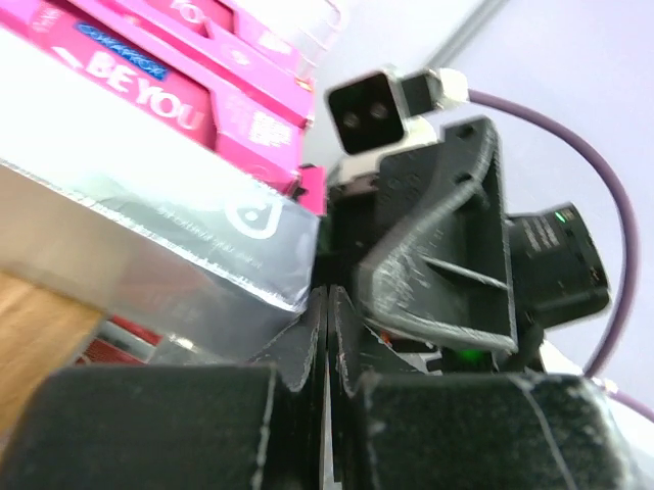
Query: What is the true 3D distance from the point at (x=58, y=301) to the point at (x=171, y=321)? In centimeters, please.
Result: 2.9 cm
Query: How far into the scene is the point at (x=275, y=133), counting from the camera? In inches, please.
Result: 6.8 in
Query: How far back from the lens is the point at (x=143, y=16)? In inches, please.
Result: 6.5 in
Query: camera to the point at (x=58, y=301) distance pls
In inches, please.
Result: 4.2 in
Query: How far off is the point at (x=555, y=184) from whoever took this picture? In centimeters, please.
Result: 72.5 cm
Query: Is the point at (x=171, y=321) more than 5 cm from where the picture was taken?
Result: Yes
